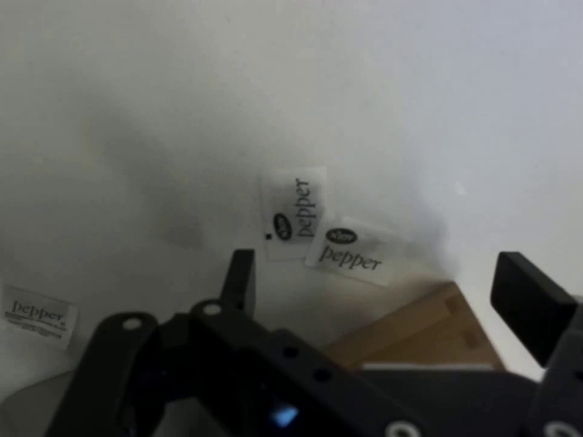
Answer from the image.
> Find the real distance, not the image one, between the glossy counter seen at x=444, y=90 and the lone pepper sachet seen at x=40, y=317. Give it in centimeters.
My estimate is 19.8 cm.
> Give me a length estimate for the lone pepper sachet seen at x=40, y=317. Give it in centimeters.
My estimate is 3.3 cm.
